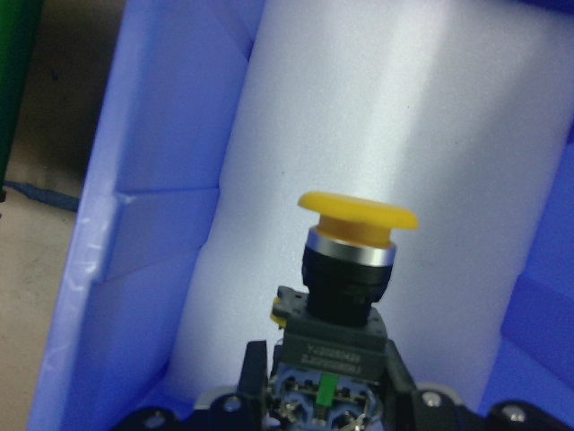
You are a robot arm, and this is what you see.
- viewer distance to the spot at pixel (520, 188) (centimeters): 22
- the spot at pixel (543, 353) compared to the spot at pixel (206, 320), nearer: spot at pixel (543, 353)
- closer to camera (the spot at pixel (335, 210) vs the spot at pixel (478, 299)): spot at pixel (335, 210)
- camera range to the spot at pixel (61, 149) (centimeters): 28
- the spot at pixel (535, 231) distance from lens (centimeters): 22
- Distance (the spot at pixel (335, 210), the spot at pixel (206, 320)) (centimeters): 14
